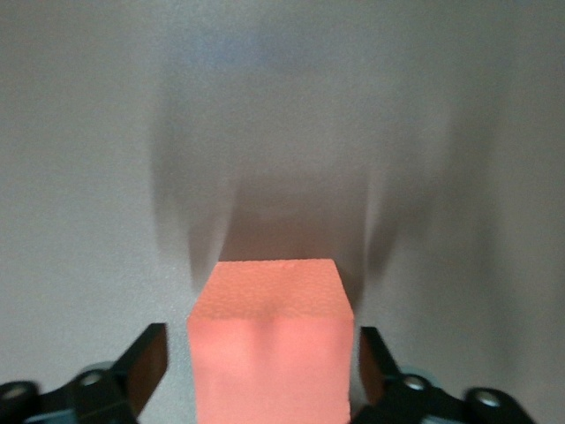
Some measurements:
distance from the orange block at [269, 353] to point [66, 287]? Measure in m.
Just about 0.120 m.
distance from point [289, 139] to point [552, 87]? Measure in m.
Just about 0.124 m.
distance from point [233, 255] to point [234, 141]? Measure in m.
Just about 0.056 m.
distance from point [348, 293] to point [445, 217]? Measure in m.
Just about 0.062 m.
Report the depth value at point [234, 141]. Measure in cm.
It's roughly 15.9 cm from the lens.
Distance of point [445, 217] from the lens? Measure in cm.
Approximately 17.1 cm.
